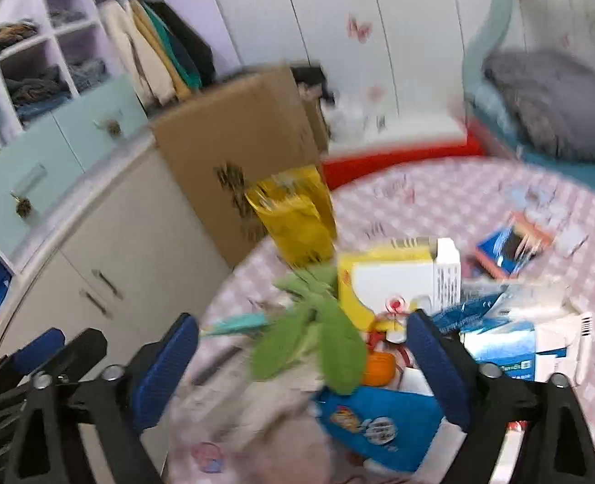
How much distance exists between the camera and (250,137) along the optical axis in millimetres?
777

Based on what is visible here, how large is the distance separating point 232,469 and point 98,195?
761mm

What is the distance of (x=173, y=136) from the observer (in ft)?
2.63

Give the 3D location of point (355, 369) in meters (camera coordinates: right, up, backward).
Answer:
(0.033, -0.072, -0.146)

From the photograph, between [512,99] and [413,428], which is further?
[512,99]

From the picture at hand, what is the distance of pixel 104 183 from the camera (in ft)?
2.26

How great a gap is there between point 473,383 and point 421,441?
3.47 inches

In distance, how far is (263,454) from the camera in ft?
0.53

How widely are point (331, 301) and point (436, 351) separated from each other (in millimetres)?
101

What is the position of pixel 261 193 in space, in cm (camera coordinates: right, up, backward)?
(-3.2, 4.3, -24.8)

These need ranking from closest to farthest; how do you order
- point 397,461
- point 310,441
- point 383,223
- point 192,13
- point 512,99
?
point 397,461
point 310,441
point 383,223
point 512,99
point 192,13

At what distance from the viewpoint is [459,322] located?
6.56 inches

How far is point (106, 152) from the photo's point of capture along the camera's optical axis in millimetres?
739

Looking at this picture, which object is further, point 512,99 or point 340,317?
point 512,99

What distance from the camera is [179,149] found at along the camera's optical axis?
0.84 m

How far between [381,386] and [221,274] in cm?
110.9

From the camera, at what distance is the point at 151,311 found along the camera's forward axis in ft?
2.61

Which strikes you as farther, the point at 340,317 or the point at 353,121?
the point at 353,121

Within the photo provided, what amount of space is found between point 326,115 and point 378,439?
122.9 centimetres

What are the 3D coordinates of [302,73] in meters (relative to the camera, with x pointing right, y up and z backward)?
(0.019, 0.735, -1.073)

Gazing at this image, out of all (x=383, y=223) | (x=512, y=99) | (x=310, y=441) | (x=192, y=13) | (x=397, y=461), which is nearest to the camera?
(x=397, y=461)

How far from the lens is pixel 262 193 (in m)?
0.25

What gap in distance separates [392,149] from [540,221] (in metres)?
0.98
